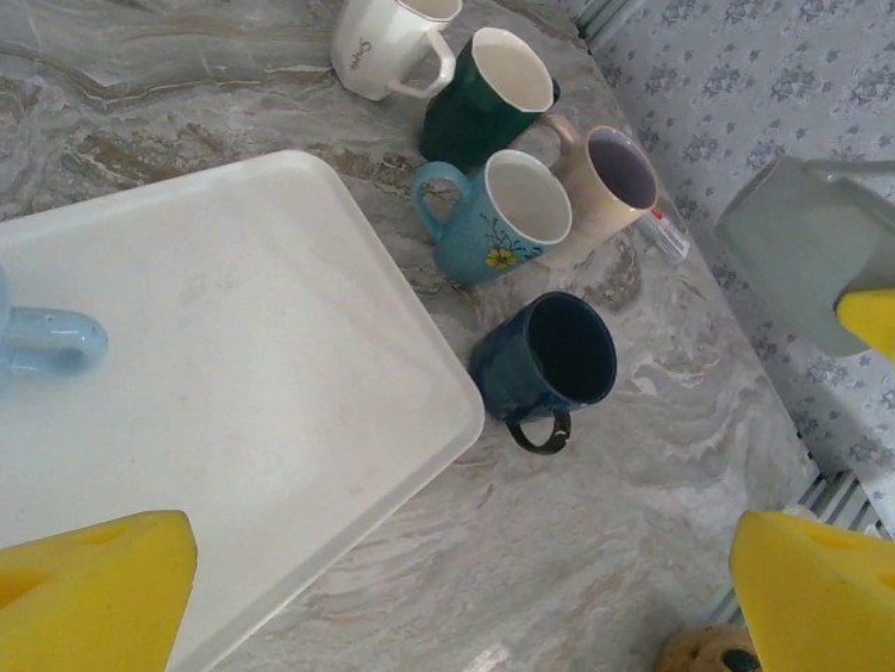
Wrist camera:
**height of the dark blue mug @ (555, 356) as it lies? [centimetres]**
It stands 8.5 centimetres high.

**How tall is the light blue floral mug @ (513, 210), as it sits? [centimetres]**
Its top is 10.4 centimetres up.

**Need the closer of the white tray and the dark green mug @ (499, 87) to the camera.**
The white tray is closer to the camera.

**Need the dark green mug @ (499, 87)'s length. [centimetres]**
Around 12.8 centimetres, longest side.

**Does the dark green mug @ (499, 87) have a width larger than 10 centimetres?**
no

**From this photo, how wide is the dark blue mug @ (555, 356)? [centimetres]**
Around 11.5 centimetres across.

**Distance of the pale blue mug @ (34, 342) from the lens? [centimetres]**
I'd say 28.8 centimetres.

